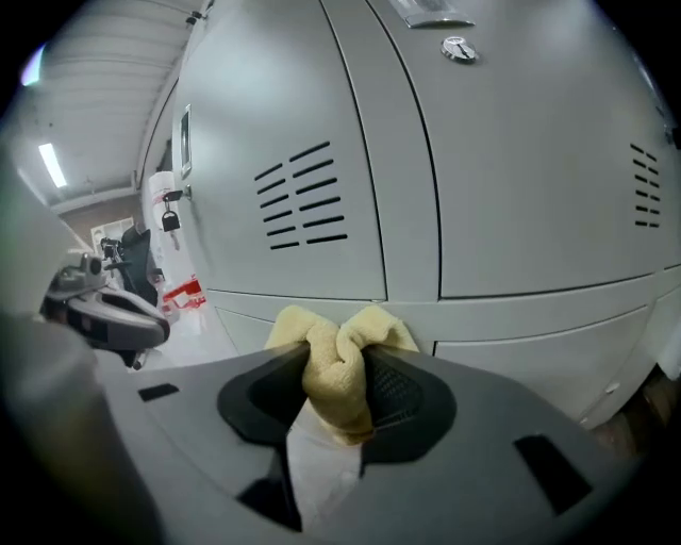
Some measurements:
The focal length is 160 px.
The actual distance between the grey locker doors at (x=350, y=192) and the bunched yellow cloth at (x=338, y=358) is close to 9 centimetres.
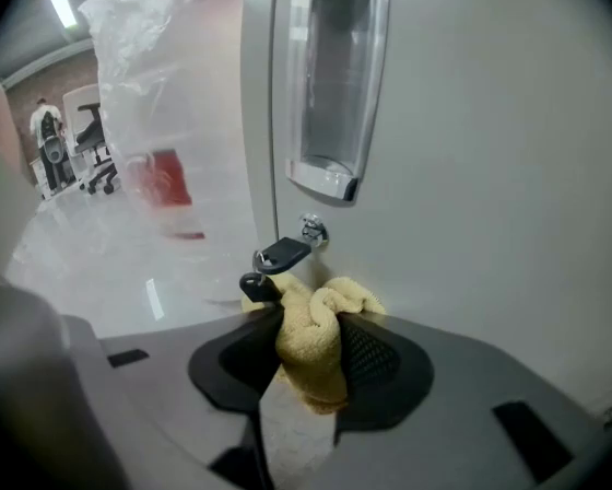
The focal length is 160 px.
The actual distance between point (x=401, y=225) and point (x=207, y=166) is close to 16 centimetres.
